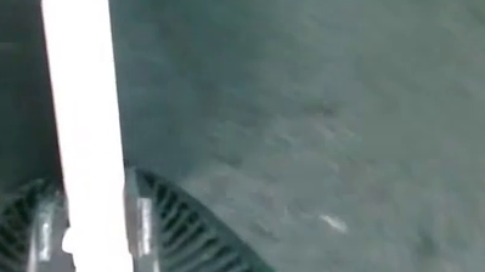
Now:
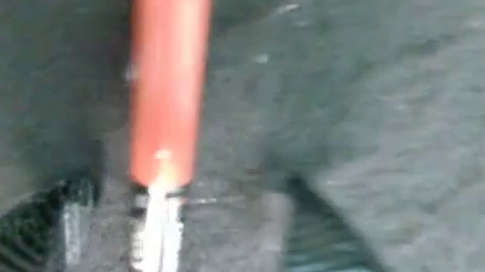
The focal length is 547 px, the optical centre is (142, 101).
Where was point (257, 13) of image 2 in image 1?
out of view
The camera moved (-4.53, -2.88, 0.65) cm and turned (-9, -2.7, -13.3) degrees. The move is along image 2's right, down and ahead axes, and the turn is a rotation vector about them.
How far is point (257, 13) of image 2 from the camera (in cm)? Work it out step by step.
Match in image 1: out of view, so can't triangulate
Estimated depth ≈ 10.8 cm
